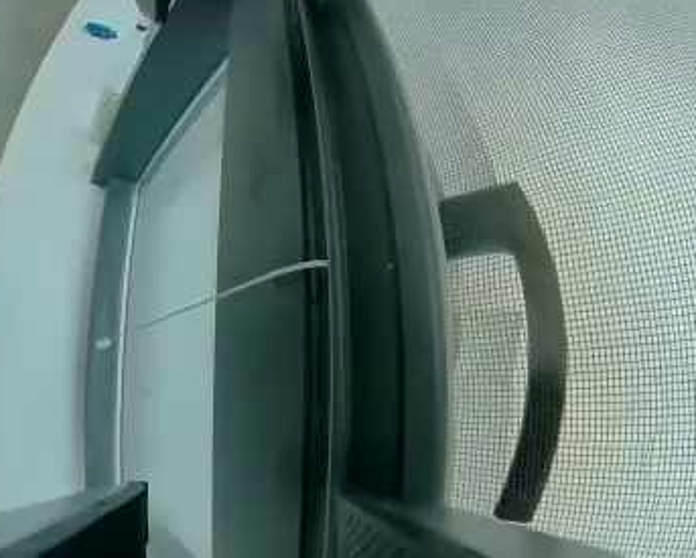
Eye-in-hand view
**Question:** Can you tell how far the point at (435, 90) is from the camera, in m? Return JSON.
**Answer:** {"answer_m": 0.174}

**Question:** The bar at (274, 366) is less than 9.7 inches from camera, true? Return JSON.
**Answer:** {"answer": true}

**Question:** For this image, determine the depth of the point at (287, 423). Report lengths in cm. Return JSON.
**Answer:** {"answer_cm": 10.1}

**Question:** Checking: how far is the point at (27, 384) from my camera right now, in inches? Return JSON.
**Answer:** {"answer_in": 15.2}

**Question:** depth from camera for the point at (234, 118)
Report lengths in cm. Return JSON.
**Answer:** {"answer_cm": 17.0}

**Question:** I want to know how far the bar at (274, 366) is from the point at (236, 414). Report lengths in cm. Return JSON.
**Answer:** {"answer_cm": 3.3}

